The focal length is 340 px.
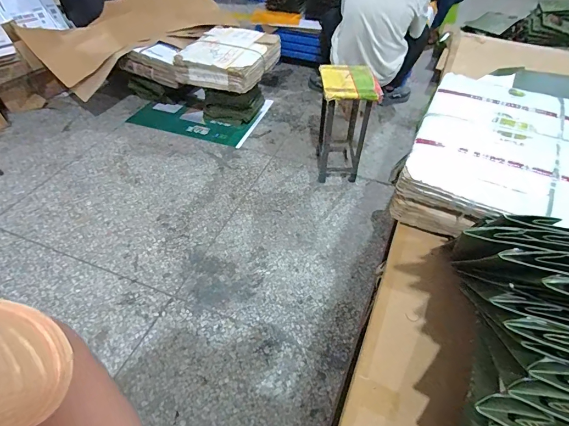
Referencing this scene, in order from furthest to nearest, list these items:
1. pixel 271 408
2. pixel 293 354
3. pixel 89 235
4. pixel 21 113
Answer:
pixel 21 113
pixel 89 235
pixel 293 354
pixel 271 408

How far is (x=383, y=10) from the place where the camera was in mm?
1851

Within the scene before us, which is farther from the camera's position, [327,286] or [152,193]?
[152,193]

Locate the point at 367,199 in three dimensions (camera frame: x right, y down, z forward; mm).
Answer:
(420, -68, 1736)

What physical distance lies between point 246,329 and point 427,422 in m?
0.907

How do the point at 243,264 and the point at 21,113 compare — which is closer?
the point at 243,264

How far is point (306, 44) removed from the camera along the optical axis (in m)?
2.559

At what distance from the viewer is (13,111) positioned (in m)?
2.095

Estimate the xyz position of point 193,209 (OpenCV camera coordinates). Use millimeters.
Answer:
(-446, -18, 1675)

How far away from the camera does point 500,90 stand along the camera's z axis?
0.787 meters

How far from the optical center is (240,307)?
1328 mm

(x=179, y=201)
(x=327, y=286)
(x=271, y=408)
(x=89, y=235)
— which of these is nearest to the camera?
(x=271, y=408)

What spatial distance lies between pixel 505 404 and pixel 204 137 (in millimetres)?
2027

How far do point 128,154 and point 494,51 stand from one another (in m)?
1.822

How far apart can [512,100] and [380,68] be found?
4.401 feet

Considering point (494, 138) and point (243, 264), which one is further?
point (243, 264)

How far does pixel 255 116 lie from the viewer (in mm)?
2187

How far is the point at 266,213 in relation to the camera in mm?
1663

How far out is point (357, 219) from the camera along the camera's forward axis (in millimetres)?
1634

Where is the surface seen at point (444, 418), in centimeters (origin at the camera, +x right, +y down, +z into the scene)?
(20.7, 26.7, 44.3)

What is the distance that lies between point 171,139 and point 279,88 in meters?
0.944

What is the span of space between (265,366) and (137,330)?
1.608 ft

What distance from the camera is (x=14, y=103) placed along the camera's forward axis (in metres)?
2.101
